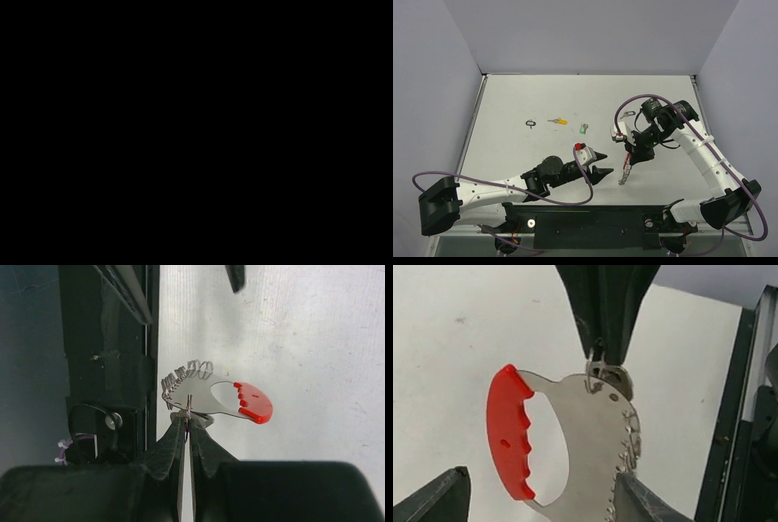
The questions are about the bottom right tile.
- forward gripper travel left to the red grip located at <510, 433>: 72mm
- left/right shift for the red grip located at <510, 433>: 20mm to the left
